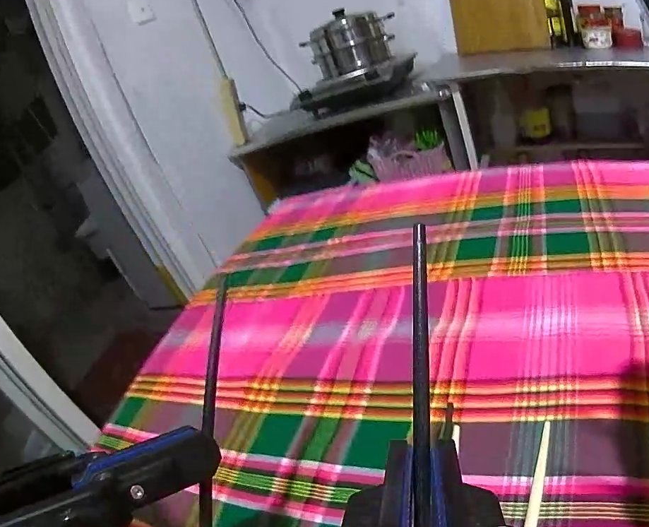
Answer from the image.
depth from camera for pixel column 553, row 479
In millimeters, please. 177 millimeters
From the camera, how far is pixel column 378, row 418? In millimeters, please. 263 millimeters
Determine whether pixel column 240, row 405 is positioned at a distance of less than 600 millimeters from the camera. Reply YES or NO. YES
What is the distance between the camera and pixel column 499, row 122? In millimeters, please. 1314 millimeters
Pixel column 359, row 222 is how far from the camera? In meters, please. 0.516 meters
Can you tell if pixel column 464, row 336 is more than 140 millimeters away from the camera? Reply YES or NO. YES
